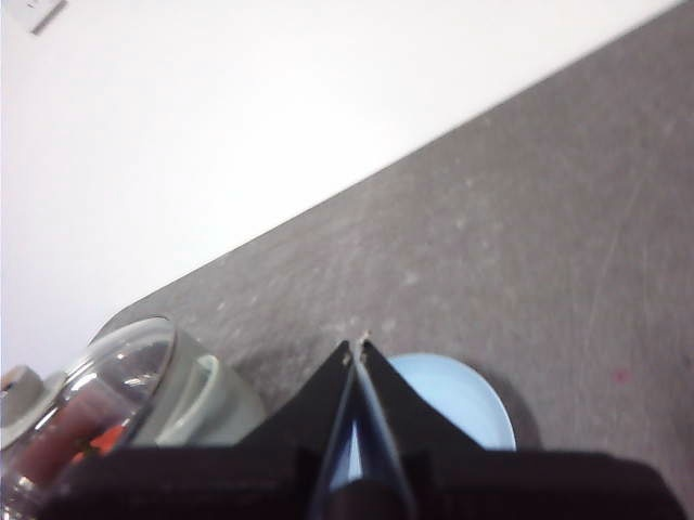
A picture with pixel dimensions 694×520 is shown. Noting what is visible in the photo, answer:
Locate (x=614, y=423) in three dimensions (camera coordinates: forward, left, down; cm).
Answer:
(28.6, -15.0, 9.6)

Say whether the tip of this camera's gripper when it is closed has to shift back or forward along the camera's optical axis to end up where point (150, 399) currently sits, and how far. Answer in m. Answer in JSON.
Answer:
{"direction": "forward", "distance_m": 0.195}

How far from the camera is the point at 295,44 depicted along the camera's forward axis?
0.71 m

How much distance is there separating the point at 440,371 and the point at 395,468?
0.30 metres

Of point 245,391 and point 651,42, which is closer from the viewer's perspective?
point 245,391

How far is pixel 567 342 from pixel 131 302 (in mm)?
945

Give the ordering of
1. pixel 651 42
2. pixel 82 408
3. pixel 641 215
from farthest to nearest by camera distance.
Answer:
pixel 651 42
pixel 82 408
pixel 641 215

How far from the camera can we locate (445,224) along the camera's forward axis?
0.56m

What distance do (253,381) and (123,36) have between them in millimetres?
561

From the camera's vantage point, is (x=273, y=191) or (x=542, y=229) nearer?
(x=542, y=229)

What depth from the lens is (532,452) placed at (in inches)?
2.30

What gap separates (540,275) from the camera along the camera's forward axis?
408 mm

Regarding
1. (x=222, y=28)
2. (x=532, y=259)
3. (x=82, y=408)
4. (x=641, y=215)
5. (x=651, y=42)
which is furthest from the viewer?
(x=222, y=28)

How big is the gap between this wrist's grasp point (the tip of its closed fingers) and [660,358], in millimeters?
250

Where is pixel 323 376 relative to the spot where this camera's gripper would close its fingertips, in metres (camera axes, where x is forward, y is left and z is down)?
(-0.028, 0.007, 0.000)

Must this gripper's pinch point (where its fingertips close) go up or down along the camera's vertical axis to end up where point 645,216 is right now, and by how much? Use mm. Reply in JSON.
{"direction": "up", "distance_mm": 60}

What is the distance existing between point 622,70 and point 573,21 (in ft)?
0.41

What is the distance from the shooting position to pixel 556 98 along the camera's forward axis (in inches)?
24.74

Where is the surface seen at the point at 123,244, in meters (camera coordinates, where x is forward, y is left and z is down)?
(0.959, 0.454, -0.028)

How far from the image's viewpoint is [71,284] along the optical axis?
1032 millimetres

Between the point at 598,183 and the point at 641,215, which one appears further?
the point at 598,183

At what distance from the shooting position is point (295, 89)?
75.3 cm

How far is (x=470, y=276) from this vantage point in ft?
1.51

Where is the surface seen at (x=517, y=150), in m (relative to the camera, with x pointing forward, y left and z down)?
(0.588, -0.194, -0.131)

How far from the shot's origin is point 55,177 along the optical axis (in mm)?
884

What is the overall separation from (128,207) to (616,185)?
805 millimetres

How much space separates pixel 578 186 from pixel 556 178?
3.5 centimetres
